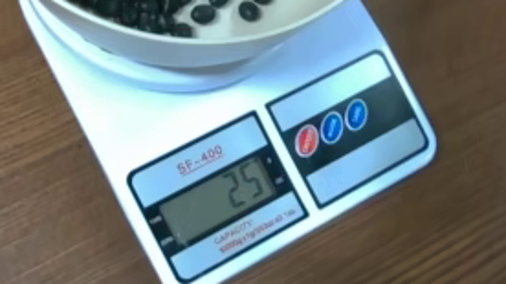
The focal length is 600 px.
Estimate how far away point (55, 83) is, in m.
0.291
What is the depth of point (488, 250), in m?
0.304
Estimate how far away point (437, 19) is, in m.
0.332
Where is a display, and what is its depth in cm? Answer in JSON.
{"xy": [239, 189], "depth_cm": 27.2}
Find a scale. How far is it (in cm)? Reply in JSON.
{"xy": [248, 149], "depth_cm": 27.6}
